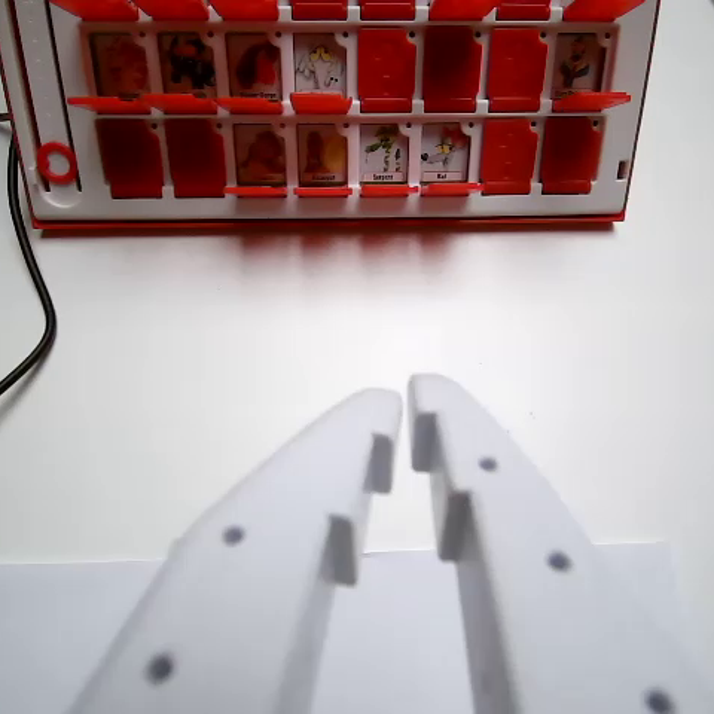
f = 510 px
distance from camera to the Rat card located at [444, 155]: 27 centimetres.
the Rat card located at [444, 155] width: 2 centimetres.
